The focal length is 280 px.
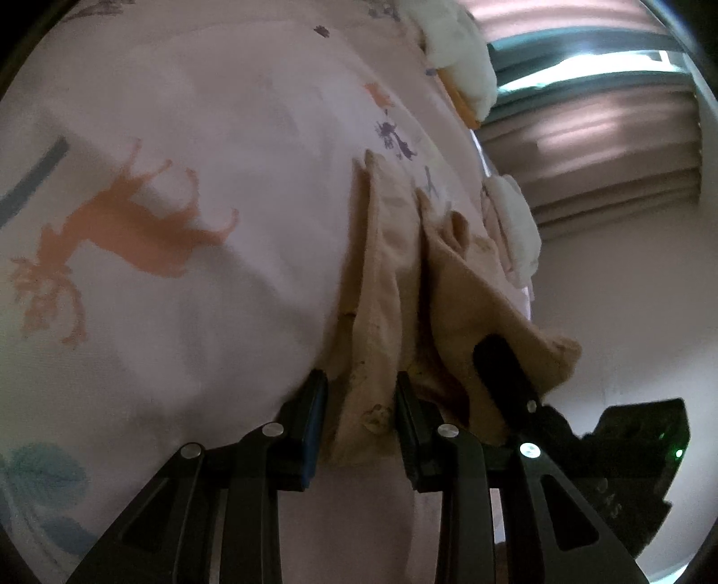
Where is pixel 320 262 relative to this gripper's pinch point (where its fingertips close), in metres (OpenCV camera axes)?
(-0.019, -0.056, 0.005)

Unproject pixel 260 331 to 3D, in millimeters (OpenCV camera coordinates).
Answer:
(-37, 9, 99)

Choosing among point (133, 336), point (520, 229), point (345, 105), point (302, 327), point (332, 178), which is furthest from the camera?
point (520, 229)

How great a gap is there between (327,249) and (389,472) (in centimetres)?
13.0

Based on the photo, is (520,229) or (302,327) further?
(520,229)

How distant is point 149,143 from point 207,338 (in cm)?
7.7

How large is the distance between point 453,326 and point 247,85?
184 millimetres

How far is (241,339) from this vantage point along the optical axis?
9.1 centimetres

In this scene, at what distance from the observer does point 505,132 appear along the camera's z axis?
106.1cm

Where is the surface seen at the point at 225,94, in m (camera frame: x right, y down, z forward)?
(-0.068, -0.108, 0.099)

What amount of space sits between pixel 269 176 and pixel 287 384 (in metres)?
0.094

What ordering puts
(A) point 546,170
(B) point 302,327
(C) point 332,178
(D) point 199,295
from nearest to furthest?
(D) point 199,295 → (B) point 302,327 → (C) point 332,178 → (A) point 546,170

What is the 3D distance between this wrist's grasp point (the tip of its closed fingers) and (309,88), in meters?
0.210

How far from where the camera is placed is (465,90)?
0.534m

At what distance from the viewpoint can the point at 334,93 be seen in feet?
0.658

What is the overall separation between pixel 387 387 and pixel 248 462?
0.065 metres

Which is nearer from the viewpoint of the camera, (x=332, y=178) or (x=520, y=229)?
(x=332, y=178)

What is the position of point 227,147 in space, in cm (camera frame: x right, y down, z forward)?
(-5.8, -7.0, 9.8)

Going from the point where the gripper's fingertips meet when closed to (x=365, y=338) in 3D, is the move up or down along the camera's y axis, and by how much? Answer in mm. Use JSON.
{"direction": "up", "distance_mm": 21}

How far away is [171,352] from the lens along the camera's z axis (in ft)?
0.228

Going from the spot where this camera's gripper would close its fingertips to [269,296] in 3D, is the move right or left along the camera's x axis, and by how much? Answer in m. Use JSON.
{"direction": "left", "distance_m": 0.035}

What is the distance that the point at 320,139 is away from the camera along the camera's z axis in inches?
6.32

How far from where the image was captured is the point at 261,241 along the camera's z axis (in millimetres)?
107

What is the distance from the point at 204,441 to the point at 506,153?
1621 mm

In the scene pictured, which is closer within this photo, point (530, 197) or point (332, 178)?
point (332, 178)

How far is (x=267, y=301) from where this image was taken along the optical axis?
0.104 meters

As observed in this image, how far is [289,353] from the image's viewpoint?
10.8 cm
